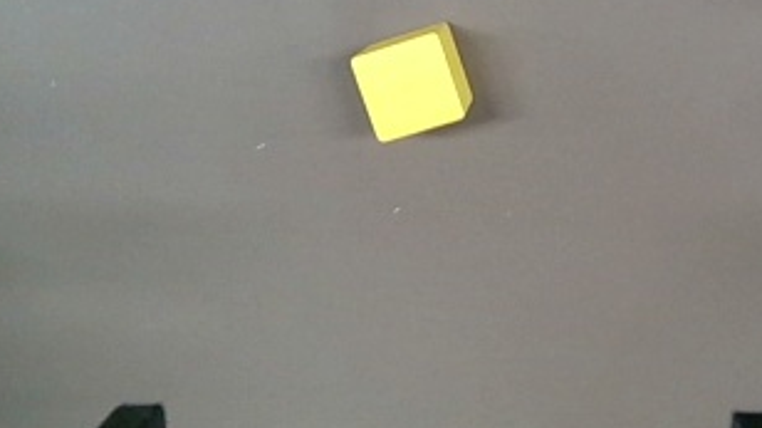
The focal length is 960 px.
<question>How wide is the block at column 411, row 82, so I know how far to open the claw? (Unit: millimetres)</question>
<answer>56 mm wide.</answer>
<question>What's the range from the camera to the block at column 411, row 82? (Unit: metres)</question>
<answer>0.512 m from the camera.</answer>
